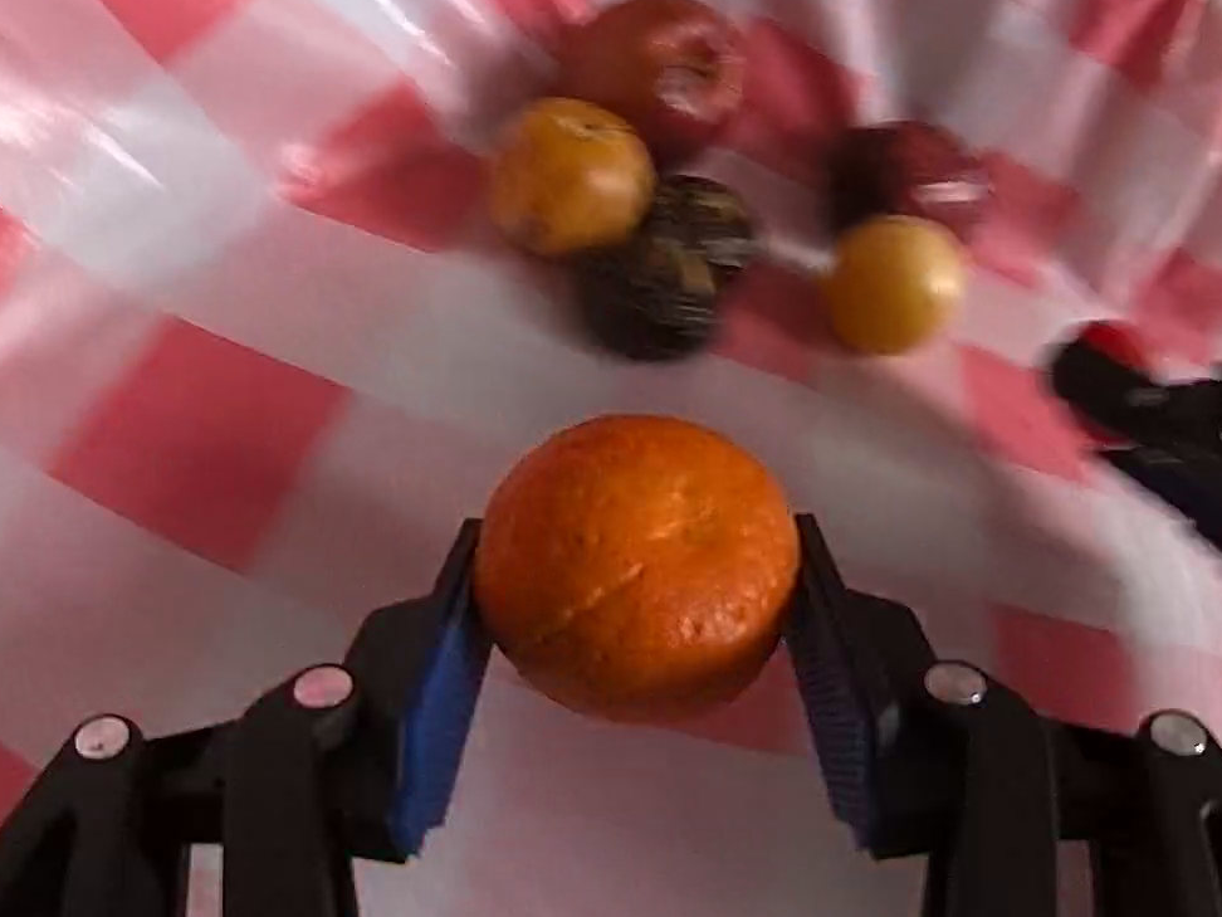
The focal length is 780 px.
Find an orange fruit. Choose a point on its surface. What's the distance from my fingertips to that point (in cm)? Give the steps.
Where the fingertips would meet: pixel (641, 548), depth: about 13.1 cm
Orange fruit: pixel (635, 567), depth: about 8.9 cm
Forward = object depth - fingertip depth = 8.9 - 13.1 = -4.2 cm
Right of the fingertips: about -0.1 cm
Down from the fingertips: about -0.9 cm
Total distance = sqrt(forward^2 + right^2 + down^2) = sqrt((-4.2)^2 + (-0.1)^2 + (-0.9)^2) = 4.3 cm
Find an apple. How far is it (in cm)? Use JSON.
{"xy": [656, 57], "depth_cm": 23.0}
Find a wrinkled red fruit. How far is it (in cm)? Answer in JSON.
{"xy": [914, 170], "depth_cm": 25.7}
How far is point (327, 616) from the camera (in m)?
0.133
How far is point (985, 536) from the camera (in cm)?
20.0
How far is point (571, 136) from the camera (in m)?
0.205
